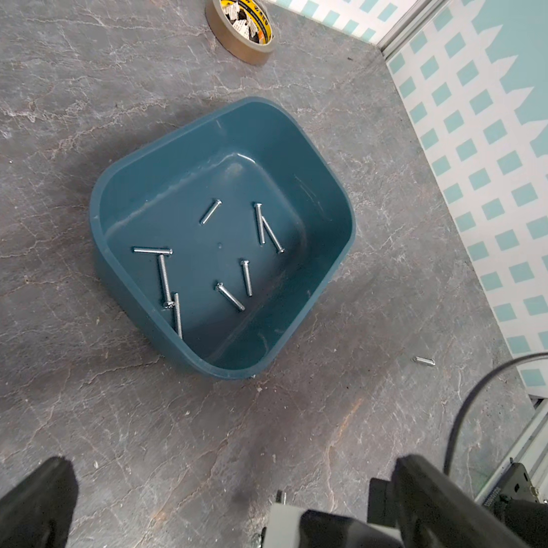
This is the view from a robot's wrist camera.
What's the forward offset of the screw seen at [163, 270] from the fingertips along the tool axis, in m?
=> 0.192 meters
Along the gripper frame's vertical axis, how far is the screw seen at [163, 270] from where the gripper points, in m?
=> 0.024 meters down
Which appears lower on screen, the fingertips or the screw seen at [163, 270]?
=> The fingertips
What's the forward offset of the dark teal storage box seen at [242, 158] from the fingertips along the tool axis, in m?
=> 0.325 meters
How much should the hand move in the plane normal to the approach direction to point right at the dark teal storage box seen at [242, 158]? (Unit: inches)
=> 0.6 inches to the right, 1.7 inches up
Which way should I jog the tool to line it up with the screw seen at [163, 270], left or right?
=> Left
